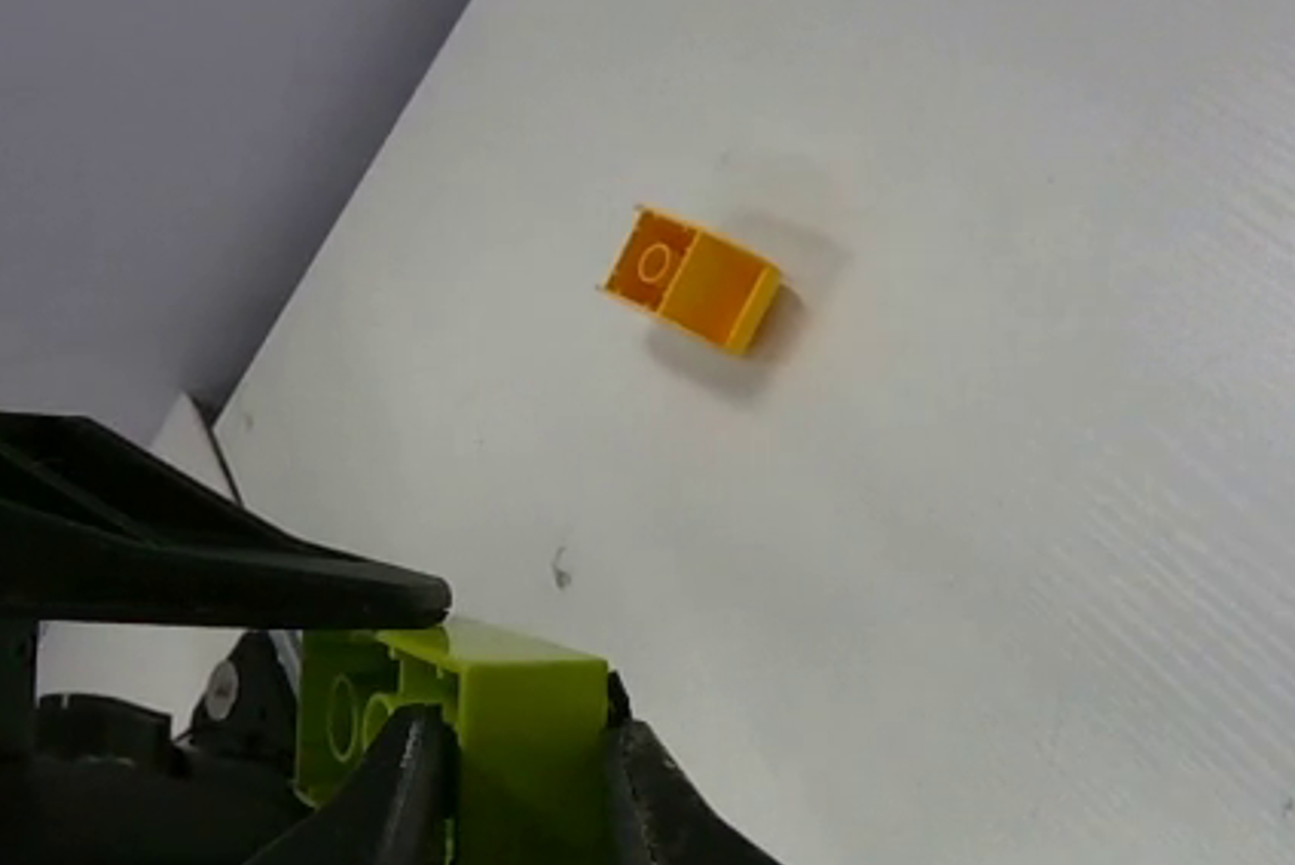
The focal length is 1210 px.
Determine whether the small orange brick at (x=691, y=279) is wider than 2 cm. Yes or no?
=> yes
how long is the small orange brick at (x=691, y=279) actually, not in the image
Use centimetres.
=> A ruler laid along the small orange brick at (x=691, y=279) would read about 5.6 cm.
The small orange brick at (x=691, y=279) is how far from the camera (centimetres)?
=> The small orange brick at (x=691, y=279) sits 38.4 cm from the camera.
